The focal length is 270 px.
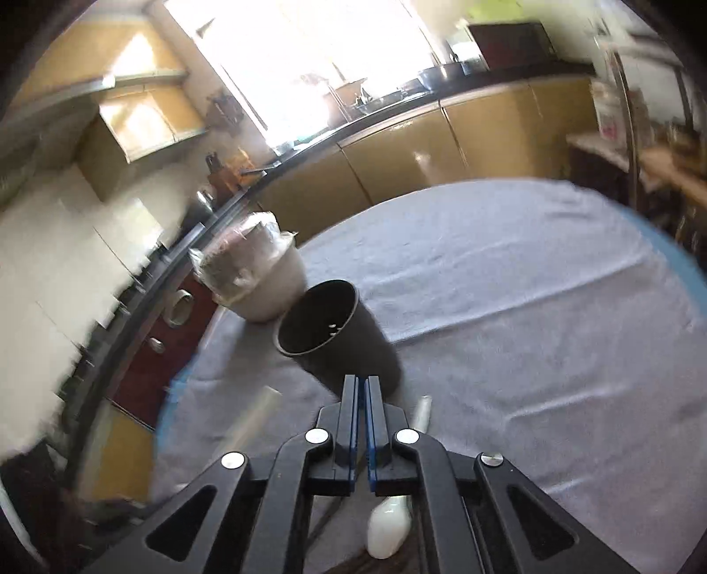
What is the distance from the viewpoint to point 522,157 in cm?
83.6

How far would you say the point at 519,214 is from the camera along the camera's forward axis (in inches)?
12.87

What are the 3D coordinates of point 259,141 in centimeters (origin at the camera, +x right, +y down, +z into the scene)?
(-59.4, -102.0, 131.6)

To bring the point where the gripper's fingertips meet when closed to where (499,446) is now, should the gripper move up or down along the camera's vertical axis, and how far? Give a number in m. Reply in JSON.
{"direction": "down", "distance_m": 0.065}

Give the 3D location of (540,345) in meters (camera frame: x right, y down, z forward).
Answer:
(0.160, 0.031, 0.200)

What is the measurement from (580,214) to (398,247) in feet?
0.953

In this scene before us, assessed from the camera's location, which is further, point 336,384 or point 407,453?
point 336,384

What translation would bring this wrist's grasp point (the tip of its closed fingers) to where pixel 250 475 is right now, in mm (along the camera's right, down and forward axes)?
(-32, 10, -66)

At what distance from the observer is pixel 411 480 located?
0.212 ft

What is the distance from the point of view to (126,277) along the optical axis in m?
0.881

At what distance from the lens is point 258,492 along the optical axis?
0.063m

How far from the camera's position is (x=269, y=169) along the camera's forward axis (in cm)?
99.4

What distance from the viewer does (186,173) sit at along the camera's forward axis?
4.464 ft

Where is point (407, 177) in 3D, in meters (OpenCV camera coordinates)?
(0.192, -0.525, 0.960)

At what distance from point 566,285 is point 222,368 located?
20.31 inches

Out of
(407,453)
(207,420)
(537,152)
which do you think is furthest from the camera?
(537,152)

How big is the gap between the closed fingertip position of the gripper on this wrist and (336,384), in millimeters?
92

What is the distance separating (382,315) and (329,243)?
0.944 feet

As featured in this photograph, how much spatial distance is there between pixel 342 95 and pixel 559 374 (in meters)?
1.575

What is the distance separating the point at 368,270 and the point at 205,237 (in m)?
0.612

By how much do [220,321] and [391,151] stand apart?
83.2 cm

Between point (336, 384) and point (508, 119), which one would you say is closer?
point (336, 384)

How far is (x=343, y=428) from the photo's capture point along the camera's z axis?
0.086 meters

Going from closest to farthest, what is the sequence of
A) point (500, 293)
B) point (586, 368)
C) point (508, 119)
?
1. point (586, 368)
2. point (500, 293)
3. point (508, 119)

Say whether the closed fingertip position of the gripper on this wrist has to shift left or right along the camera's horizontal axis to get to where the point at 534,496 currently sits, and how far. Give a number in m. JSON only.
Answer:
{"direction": "right", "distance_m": 0.044}

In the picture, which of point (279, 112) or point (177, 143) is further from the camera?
point (279, 112)

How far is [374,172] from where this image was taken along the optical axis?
95.4 centimetres
